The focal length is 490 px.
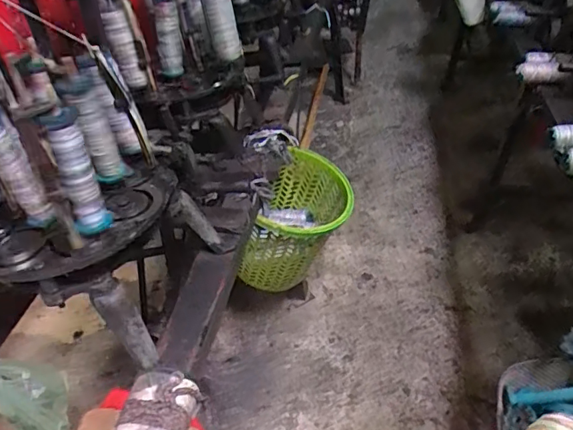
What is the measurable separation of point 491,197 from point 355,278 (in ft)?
1.980

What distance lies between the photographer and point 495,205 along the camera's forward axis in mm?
1782

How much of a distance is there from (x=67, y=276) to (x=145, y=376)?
0.174 metres

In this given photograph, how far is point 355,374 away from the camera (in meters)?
1.355

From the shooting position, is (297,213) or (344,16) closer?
(297,213)

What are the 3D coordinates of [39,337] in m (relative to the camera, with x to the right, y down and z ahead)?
(-0.798, 0.394, 1.568)

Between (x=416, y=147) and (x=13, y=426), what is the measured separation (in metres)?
1.836

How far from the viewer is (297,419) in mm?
1258

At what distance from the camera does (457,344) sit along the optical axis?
4.692 feet

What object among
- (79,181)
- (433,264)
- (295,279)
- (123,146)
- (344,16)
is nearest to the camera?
(79,181)

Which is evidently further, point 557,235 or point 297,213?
point 557,235

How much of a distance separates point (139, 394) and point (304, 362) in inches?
31.46

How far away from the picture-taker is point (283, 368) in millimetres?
1378

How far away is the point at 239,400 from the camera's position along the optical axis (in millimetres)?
1309

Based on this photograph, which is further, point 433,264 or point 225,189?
point 433,264

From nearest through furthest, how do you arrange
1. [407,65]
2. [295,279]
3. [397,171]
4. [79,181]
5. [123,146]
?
1. [79,181]
2. [123,146]
3. [295,279]
4. [397,171]
5. [407,65]

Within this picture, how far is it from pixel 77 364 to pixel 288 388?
634mm

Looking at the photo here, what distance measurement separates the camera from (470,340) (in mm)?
1438

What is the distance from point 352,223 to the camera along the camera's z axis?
1.801 meters

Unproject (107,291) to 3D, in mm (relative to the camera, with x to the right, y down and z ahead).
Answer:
(-236, 101, 644)

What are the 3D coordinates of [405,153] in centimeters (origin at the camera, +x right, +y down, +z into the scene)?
(52.0, -27.0, 215.3)

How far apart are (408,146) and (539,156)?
56.4 cm

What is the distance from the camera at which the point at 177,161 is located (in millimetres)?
808
